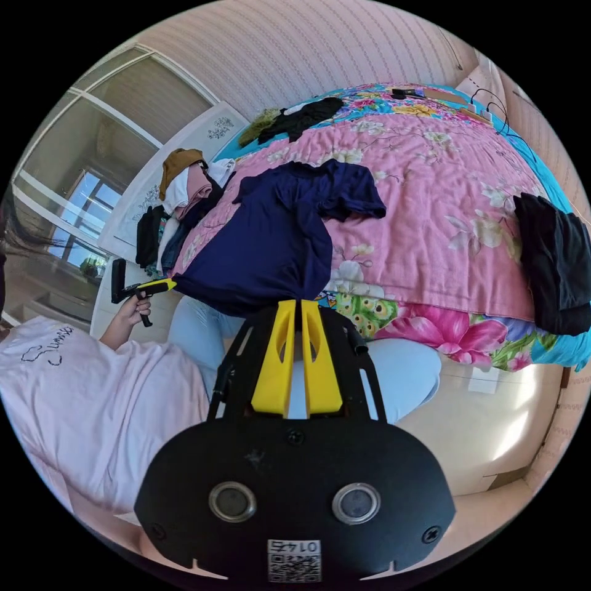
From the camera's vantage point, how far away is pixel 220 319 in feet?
2.071

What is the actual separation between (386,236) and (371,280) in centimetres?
9.3

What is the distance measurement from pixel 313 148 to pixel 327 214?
0.399 meters

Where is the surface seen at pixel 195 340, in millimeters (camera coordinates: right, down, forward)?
(-274, 112, 431)

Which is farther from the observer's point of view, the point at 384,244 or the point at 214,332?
the point at 214,332

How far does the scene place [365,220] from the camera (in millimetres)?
304

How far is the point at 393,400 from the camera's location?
0.187 meters

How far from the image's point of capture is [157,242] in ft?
2.193

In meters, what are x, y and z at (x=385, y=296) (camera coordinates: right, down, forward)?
(0.154, -0.007, 0.267)

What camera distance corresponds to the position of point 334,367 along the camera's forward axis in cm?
7.2

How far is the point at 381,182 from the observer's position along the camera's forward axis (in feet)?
1.002

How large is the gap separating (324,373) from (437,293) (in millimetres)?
260

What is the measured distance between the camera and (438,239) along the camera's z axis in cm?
22.0

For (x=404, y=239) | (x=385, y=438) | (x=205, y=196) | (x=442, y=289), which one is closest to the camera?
(x=385, y=438)

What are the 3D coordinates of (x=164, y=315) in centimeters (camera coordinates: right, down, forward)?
(-109.2, 12.4, 121.5)

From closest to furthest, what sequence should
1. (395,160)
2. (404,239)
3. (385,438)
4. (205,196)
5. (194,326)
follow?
(385,438) → (404,239) → (395,160) → (194,326) → (205,196)

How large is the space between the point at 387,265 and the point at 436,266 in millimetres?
84

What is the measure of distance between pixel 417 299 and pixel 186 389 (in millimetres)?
403

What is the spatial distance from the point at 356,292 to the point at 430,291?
0.125 m

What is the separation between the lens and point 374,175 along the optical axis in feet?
1.053

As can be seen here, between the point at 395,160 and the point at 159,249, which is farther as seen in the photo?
the point at 159,249

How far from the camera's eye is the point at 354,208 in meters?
0.296

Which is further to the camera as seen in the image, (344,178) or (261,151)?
(261,151)
